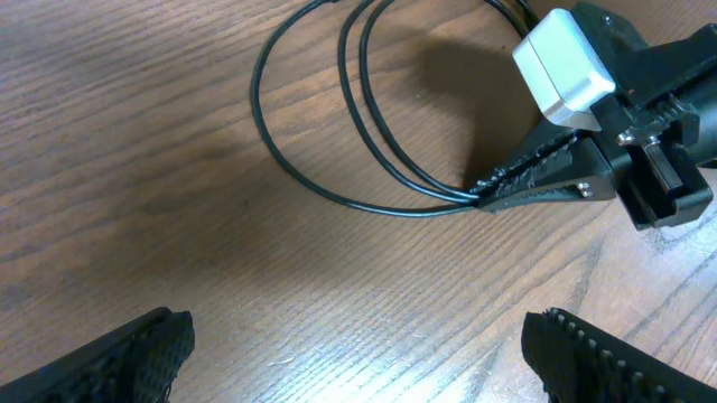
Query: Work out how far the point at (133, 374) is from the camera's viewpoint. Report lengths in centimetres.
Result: About 7.7 cm from the camera.
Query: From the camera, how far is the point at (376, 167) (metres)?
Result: 0.239 m.
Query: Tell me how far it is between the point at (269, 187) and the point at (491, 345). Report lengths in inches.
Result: They're about 6.6 in apart.
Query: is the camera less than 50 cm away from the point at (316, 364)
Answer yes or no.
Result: yes
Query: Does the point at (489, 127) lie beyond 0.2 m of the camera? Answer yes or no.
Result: yes
